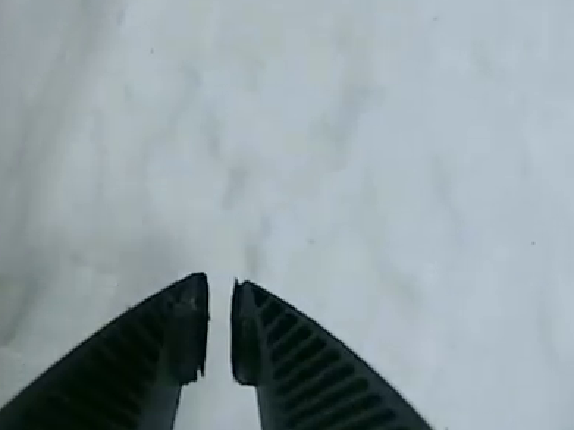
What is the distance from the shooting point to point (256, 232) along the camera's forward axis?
155 millimetres

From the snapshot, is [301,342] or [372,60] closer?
[301,342]

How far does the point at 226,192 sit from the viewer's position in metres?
0.156

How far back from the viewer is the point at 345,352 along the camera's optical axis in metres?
0.114

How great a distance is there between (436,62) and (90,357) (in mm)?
110

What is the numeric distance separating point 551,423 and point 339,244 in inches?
2.43

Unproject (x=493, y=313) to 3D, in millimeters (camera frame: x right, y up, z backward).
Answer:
(48, -23, -155)

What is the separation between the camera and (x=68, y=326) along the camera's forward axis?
0.149m

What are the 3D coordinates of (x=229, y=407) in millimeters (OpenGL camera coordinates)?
(-13, -44, -149)

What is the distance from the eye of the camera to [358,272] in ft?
0.505

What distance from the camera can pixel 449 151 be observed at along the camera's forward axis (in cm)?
16.3

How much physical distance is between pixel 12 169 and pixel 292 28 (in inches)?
3.00

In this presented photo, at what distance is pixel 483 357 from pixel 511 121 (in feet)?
0.190

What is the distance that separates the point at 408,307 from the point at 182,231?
0.055 meters

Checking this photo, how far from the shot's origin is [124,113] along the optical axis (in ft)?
0.517

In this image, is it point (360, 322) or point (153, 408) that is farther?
point (360, 322)

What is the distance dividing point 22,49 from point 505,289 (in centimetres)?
12.8

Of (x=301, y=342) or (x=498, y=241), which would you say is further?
(x=498, y=241)

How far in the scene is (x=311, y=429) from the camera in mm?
97

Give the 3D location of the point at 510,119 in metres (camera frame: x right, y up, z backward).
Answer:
(0.055, 0.023, -0.166)

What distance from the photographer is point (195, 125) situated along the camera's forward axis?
15.8 cm
